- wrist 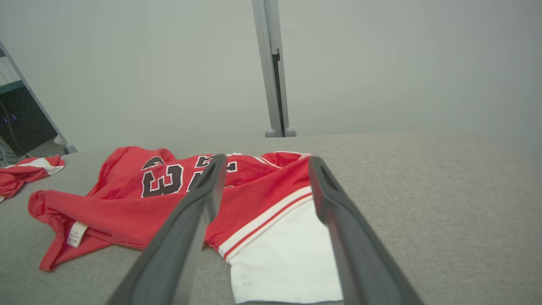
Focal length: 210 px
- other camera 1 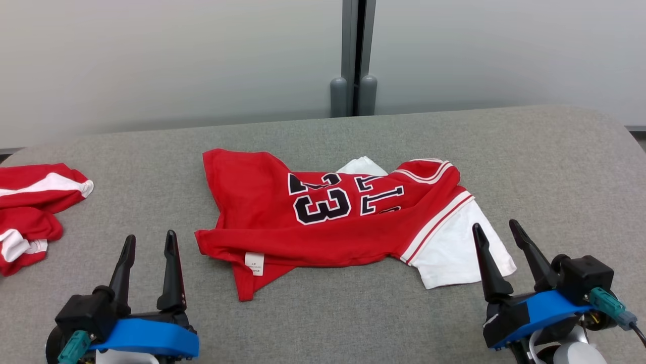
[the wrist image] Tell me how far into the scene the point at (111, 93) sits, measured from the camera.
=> 77 cm.
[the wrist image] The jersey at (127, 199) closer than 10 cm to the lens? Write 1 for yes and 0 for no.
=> 0
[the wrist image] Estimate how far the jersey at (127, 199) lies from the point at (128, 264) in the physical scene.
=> 7 cm.
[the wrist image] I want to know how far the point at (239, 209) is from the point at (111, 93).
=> 84 cm.
